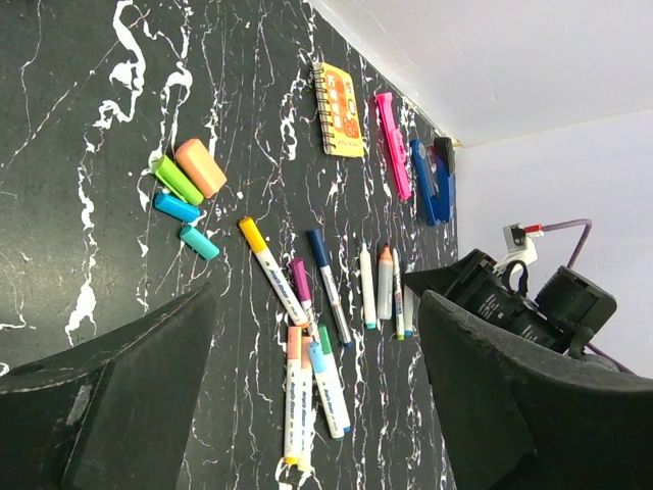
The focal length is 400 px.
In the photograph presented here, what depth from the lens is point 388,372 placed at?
0.537m

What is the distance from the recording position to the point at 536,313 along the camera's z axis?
44.2 centimetres

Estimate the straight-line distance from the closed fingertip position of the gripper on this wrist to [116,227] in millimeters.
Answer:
170

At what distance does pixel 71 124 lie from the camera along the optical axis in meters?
0.239

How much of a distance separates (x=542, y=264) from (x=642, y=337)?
19.4cm

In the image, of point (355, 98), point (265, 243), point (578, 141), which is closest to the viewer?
point (265, 243)

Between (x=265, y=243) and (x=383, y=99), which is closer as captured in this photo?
(x=265, y=243)

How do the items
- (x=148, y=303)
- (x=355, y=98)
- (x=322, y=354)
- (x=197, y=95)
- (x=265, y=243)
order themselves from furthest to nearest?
(x=355, y=98) > (x=322, y=354) > (x=265, y=243) > (x=197, y=95) > (x=148, y=303)

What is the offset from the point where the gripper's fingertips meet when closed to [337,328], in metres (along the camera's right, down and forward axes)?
(0.022, 0.071, 0.297)

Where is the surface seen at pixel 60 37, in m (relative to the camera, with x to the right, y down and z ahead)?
(-0.156, -0.127, 0.238)

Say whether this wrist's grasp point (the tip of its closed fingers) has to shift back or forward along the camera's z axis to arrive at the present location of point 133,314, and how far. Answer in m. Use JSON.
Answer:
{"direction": "forward", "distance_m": 0.111}

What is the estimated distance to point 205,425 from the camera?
29.7cm

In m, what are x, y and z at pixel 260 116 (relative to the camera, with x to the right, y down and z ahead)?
(-0.055, -0.123, 0.376)

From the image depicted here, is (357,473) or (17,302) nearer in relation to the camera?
(17,302)

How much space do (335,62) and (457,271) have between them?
1.009 ft

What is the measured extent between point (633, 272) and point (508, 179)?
28.4 centimetres

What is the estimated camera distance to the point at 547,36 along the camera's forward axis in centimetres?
54.8

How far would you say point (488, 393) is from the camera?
0.087m

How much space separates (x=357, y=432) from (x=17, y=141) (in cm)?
42.5

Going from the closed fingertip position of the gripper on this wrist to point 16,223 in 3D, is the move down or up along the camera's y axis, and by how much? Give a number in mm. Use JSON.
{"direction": "up", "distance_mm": 32}

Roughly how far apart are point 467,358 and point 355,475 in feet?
1.389

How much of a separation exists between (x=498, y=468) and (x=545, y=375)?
0.084ft

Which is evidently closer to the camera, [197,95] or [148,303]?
[148,303]

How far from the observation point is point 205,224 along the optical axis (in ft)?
1.027

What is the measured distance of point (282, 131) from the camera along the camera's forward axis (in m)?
0.400

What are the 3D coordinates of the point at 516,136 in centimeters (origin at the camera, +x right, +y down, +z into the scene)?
(42.2, -23.8, 84.7)

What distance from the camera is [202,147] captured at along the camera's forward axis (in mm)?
295
